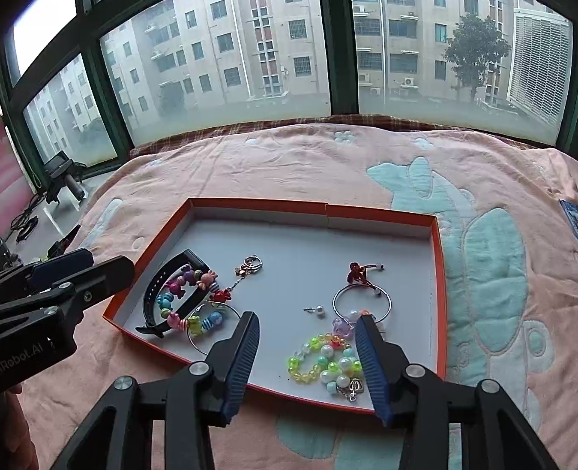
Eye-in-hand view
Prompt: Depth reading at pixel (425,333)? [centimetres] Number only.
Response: 18.1

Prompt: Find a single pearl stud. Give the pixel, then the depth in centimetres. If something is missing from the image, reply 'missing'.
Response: (316,310), 21.7 cm

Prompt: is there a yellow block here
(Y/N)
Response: N

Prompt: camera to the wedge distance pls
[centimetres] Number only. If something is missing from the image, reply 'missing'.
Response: missing

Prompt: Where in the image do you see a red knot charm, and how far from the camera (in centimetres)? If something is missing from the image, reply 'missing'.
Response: (358,273), 22.2 cm

